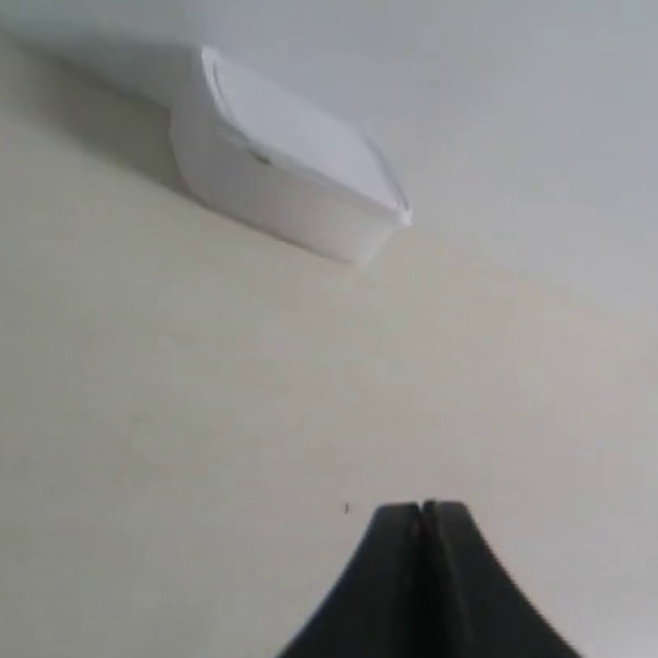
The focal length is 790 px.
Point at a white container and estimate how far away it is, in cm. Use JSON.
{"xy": [263, 156], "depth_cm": 55.7}
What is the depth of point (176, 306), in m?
0.473
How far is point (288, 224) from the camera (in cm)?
60.7
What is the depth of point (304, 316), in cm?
55.9
